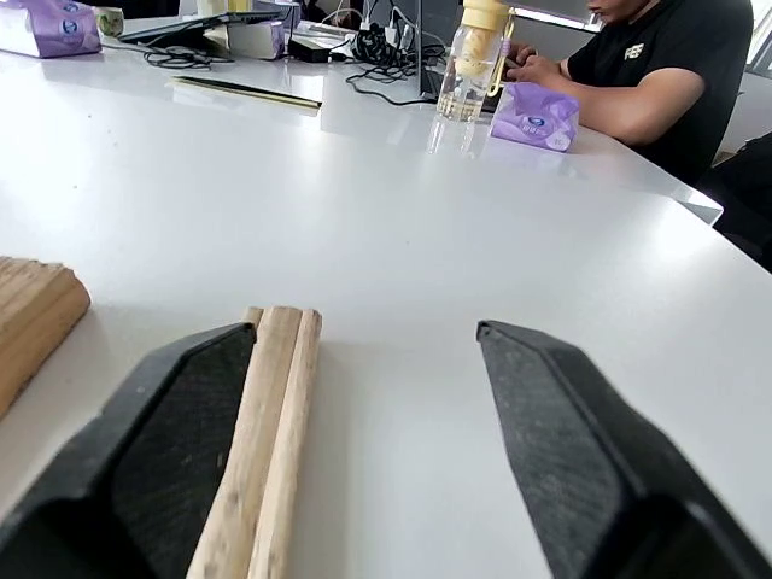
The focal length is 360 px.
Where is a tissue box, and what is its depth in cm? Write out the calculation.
Position in the image: (534, 115)
Edge pixels: (499, 106), (577, 125)
Span in pixels = sqrt((577 - 499)**2 + (125 - 106)**2) = 80 px
Real span ~ 11.8 cm
Depth = focal length * real span / span in pixels = 360 * 11.8 / 80 = 53.1 cm
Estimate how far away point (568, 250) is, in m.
0.306
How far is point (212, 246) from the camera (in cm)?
22.8
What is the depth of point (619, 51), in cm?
81.2
